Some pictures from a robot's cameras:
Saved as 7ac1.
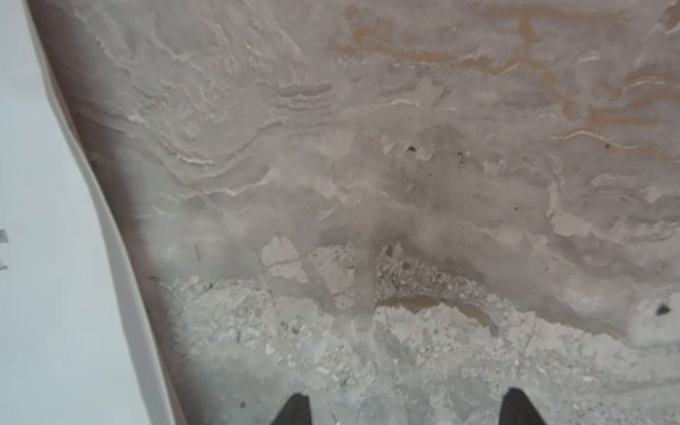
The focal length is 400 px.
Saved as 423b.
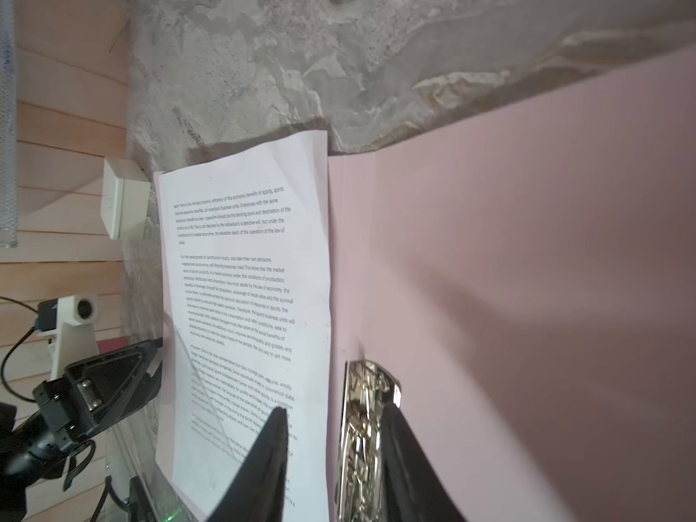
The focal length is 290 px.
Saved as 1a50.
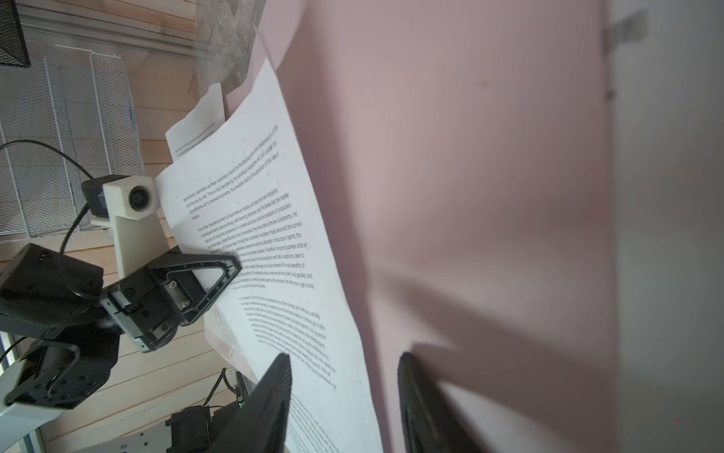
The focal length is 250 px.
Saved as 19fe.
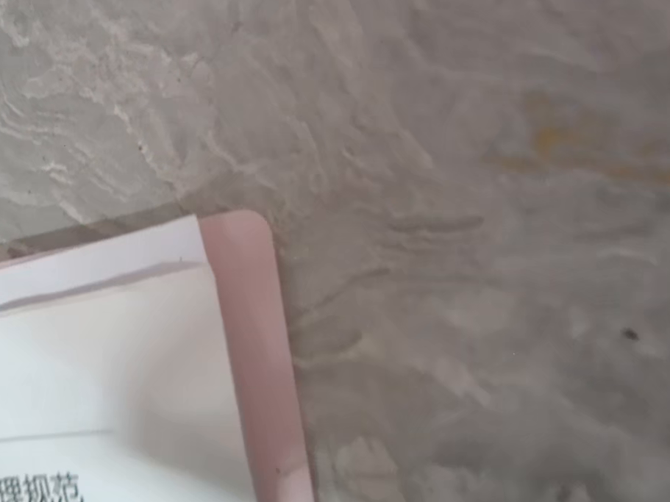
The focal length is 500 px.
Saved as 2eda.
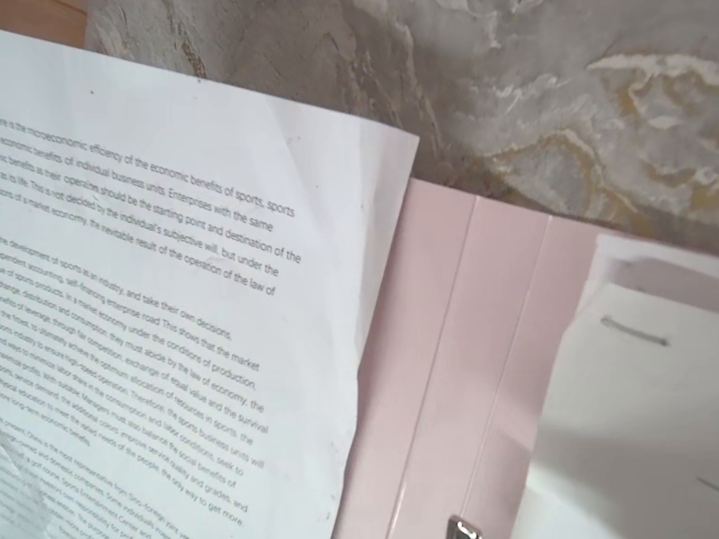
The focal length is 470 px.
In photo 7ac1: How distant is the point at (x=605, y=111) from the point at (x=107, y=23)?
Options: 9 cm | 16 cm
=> 16 cm
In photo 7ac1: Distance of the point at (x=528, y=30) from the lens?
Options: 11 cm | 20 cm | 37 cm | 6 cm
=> 11 cm
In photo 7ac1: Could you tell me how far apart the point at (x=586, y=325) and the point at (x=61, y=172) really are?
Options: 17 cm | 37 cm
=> 17 cm
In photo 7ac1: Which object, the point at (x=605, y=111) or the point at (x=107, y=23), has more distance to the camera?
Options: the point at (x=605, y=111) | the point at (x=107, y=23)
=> the point at (x=107, y=23)
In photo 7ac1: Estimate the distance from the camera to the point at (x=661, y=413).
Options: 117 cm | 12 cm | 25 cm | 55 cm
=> 12 cm
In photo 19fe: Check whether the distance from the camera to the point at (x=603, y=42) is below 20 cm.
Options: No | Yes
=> Yes
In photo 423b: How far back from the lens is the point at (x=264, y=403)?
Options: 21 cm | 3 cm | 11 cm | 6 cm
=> 21 cm
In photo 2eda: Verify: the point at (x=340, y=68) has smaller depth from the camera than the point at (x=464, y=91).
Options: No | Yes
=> No
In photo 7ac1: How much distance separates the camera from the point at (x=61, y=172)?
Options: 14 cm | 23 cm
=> 14 cm
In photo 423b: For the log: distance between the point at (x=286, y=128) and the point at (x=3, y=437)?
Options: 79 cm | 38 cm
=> 38 cm
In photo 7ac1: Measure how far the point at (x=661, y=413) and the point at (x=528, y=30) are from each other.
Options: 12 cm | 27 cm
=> 12 cm
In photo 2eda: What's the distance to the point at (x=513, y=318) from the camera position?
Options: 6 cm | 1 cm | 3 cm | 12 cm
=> 12 cm
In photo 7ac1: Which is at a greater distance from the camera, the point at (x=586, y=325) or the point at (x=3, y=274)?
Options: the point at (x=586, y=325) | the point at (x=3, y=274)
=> the point at (x=3, y=274)
